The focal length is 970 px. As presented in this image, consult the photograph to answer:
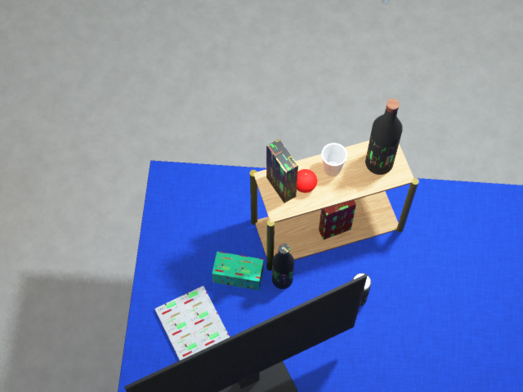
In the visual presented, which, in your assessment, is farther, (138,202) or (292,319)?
(138,202)

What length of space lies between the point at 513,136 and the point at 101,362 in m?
1.903

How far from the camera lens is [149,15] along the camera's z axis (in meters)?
4.315

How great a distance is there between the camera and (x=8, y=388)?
3584mm

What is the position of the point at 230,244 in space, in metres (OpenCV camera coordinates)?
(-0.090, 0.142, 2.852)

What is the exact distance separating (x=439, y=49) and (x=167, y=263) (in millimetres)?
1942

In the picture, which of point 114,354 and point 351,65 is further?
point 351,65

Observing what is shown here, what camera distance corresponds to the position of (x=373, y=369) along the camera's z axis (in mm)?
2689

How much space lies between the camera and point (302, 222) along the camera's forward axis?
2.874m

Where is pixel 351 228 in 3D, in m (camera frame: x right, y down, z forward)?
(0.266, 0.095, 2.866)

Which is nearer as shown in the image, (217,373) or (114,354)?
(217,373)

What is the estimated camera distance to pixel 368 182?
258.8 centimetres

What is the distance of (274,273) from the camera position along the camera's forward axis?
2712mm

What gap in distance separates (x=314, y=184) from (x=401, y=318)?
1.656 ft

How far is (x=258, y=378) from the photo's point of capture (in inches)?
104.14

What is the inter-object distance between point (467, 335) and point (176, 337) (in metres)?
0.813

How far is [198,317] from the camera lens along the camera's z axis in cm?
274.1

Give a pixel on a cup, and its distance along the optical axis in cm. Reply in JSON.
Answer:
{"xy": [333, 158], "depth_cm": 260.0}
